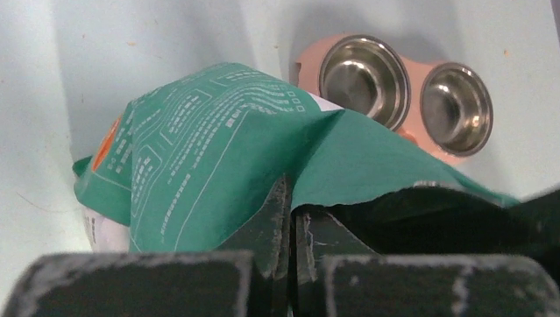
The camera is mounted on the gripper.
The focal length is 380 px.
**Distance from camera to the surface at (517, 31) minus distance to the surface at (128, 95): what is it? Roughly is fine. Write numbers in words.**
Nine inches

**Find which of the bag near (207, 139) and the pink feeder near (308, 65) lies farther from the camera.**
The pink feeder

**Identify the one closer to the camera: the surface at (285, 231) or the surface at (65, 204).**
The surface at (285, 231)

